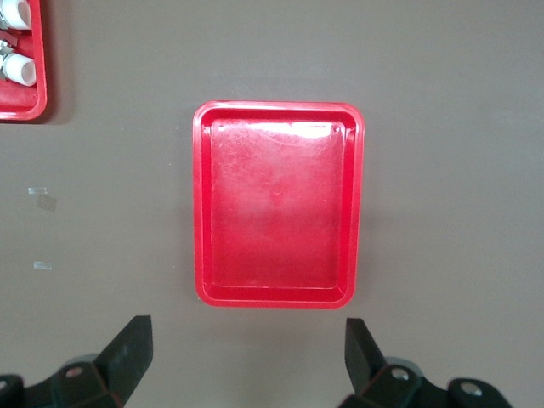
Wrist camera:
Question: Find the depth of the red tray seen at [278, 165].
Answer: Roughly 54 cm

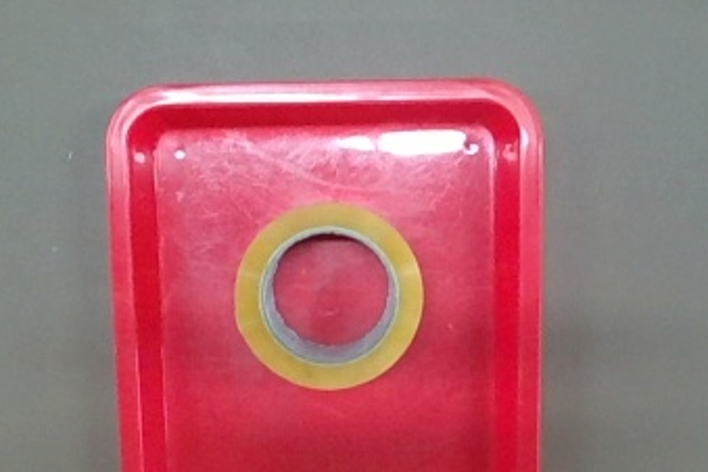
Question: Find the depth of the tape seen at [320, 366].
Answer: Roughly 48 cm

